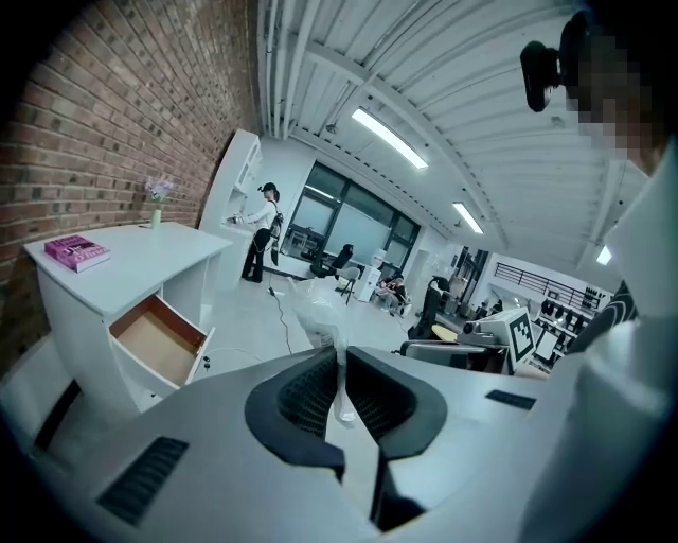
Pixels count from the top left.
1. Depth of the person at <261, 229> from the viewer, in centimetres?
I'd say 225.8cm.
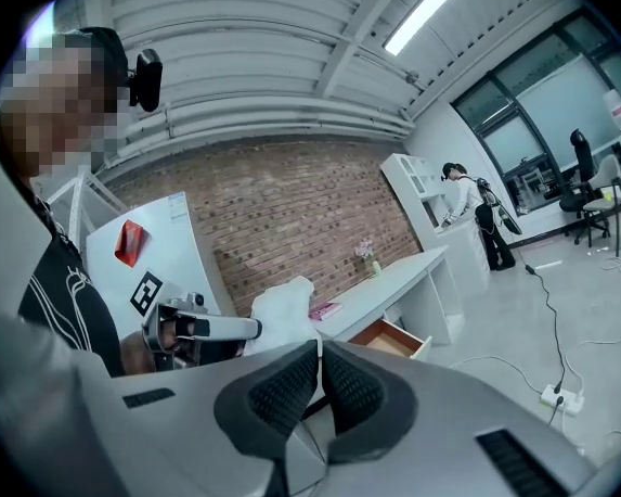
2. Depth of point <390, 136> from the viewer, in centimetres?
I'd say 259.9cm.
